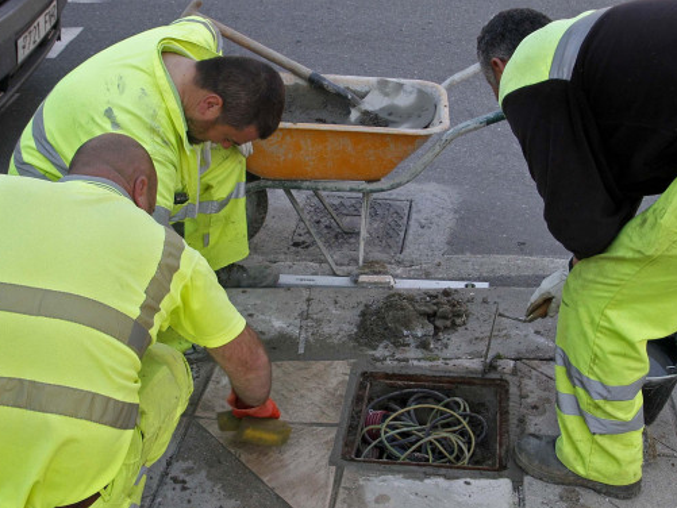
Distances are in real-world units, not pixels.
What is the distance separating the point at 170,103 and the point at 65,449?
150 cm

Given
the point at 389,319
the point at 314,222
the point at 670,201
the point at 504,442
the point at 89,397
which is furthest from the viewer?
the point at 314,222

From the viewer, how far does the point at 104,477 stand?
2174 millimetres

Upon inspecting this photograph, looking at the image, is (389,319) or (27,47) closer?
(389,319)

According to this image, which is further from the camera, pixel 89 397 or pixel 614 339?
pixel 614 339

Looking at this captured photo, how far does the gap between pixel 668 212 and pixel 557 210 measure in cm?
32

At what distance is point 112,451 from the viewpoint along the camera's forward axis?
7.04 feet

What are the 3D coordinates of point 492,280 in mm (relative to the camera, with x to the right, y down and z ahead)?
(771, 133, 4211)

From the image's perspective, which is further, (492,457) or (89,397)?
(492,457)

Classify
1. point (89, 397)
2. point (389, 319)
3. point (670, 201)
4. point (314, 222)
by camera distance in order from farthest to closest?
point (314, 222) → point (389, 319) → point (670, 201) → point (89, 397)

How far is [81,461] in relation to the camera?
208cm

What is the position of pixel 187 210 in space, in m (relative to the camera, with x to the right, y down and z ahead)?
(-0.63, -0.18, 3.51)

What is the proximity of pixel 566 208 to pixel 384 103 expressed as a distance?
187 centimetres

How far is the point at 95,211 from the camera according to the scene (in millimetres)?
2090

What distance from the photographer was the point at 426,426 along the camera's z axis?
320cm

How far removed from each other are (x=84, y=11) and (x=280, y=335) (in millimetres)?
4805

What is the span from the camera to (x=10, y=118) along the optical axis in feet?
19.1

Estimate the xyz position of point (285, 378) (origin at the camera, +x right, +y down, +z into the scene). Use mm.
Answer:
(-218, 516, 3447)

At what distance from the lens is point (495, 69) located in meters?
2.83

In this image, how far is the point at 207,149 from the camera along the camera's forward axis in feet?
11.2

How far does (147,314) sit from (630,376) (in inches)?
59.3

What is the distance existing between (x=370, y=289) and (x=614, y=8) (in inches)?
72.7

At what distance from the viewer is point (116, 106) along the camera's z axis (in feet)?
9.91
